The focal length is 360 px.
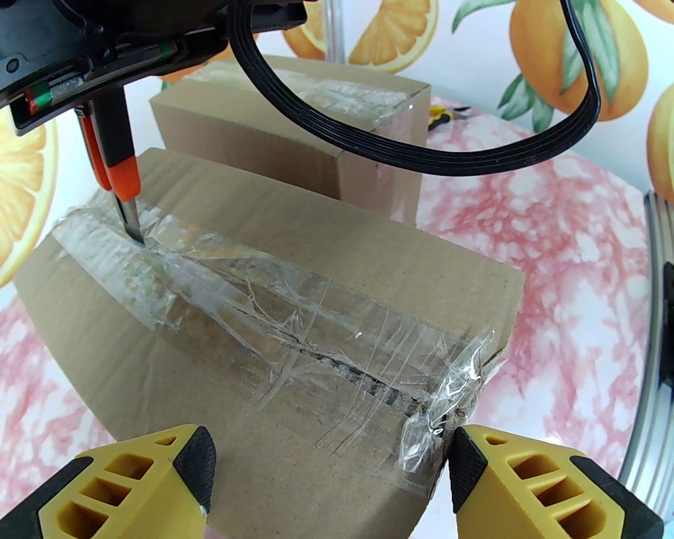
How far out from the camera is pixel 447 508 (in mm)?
199

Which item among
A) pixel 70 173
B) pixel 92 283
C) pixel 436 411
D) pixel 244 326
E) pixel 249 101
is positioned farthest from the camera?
pixel 70 173

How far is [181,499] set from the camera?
6.6 centimetres

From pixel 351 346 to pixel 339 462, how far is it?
0.126 ft

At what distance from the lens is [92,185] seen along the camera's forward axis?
0.433 meters

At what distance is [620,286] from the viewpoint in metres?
0.302

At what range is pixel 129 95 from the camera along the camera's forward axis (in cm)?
41.2

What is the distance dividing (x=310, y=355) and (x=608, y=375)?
1.023ft

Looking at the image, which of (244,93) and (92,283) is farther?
(244,93)

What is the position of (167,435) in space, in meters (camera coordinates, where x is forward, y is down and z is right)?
(0.079, 0.043, -0.042)

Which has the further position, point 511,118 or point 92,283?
point 511,118

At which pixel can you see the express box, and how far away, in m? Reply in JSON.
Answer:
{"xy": [221, 379], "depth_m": 0.111}

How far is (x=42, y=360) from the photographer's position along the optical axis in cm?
28.7

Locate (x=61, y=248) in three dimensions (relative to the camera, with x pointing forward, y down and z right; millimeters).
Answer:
(161, -13, -156)

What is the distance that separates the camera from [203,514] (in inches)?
3.01

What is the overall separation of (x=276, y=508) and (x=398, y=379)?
5.5 cm

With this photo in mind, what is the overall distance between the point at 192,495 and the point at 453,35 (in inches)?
28.41

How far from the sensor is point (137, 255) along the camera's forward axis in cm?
14.8
